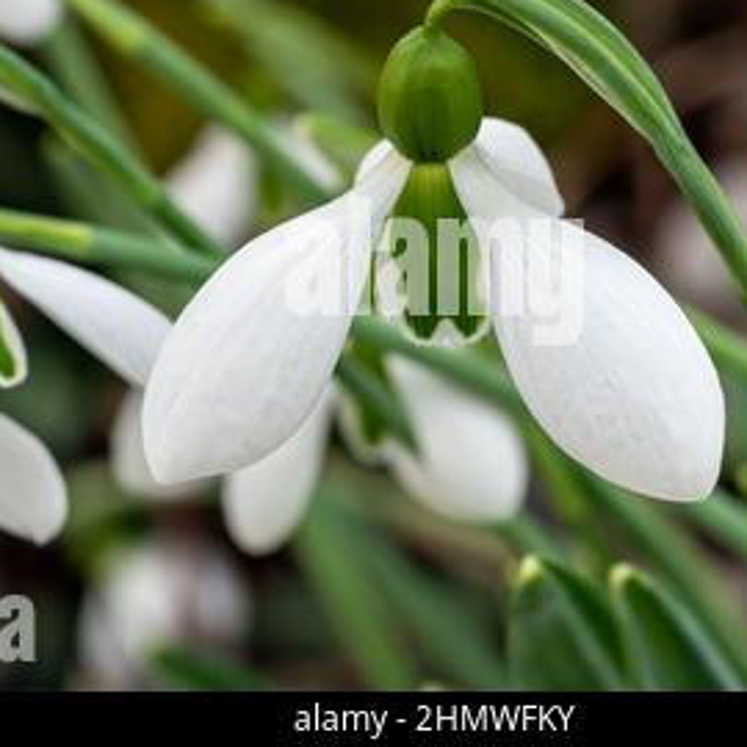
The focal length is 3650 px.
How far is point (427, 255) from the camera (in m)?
0.218
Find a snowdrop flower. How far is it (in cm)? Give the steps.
Pixel: (327, 261)
Edge pixels: (200, 294), (687, 322)
Apparent span = √((687 − 200)² + (322 − 294)²) = 488 px
Physical span ≈ 2.8 cm
Distance = focal length × physical span / apparent span = 3650 × 2.8 / 488 = 20.9 cm
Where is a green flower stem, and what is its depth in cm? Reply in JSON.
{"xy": [737, 253], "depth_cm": 22.1}
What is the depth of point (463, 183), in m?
0.216
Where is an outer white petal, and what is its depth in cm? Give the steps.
Pixel: (598, 349)
Edge pixels: (457, 161), (706, 493)
Apparent span = √((706 − 457)² + (493 − 161)²) = 415 px
Physical span ≈ 2.4 cm
Distance = focal length × physical span / apparent span = 3650 × 2.4 / 415 = 21.1 cm
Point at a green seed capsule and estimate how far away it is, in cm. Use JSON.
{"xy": [430, 98], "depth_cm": 21.3}
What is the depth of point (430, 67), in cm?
21.3
